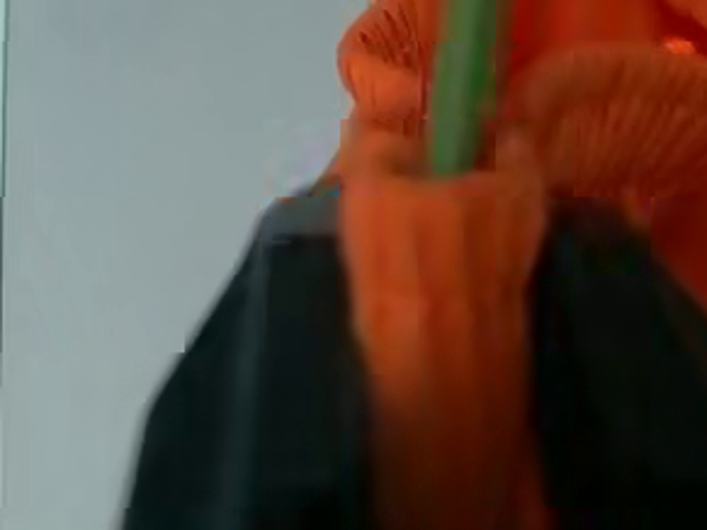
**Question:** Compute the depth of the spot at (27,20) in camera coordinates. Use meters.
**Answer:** 0.398 meters.

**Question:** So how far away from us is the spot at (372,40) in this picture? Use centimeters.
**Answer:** 9.5 centimeters.

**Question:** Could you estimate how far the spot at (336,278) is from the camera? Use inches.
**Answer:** 2.6 inches.

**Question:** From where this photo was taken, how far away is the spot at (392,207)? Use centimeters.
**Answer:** 6.5 centimeters.

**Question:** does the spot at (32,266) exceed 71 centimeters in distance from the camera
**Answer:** No.

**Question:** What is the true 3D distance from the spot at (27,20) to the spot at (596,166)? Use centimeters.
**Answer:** 35.9 centimeters.

